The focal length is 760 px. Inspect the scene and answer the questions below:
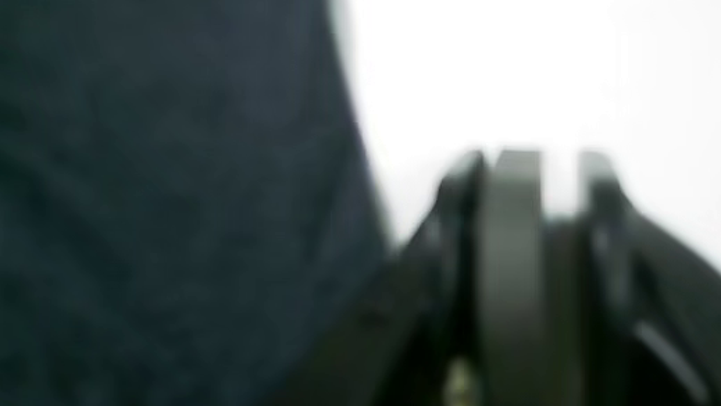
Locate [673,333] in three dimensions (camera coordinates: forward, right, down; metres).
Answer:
(0.076, 0.033, 0.014)

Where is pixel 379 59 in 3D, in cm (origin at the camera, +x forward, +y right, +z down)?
(13.3, 0.4, -2.4)

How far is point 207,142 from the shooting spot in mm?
145

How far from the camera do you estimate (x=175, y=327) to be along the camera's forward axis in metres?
0.142

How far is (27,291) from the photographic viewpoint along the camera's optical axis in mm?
153

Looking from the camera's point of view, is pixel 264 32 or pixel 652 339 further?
pixel 264 32

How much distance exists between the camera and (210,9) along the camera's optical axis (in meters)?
0.150

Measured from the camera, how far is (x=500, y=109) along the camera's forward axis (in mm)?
122

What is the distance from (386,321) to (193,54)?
0.080 meters

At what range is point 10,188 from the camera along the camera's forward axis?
159 mm

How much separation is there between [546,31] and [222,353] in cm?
7.6

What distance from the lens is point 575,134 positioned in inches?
4.56

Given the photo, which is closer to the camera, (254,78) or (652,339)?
(652,339)

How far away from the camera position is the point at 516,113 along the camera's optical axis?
12.1cm

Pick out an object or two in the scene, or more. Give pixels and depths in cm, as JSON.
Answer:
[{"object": "T-shirt", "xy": [13, 185], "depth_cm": 15.8}]

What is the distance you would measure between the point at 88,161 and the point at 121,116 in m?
0.010

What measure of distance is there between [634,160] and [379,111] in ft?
0.141
